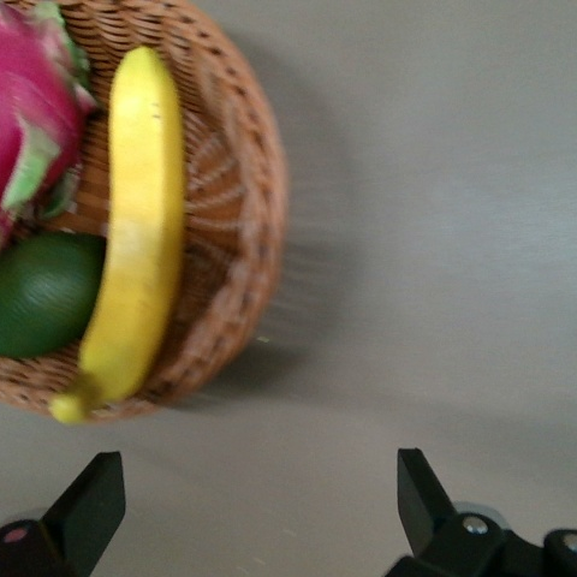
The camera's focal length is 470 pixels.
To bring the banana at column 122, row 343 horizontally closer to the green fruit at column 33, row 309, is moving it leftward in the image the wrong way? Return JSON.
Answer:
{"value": "no"}
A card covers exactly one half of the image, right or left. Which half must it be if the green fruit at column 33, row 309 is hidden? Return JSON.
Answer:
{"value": "left"}
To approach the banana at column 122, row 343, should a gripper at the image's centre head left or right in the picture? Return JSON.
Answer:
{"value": "left"}
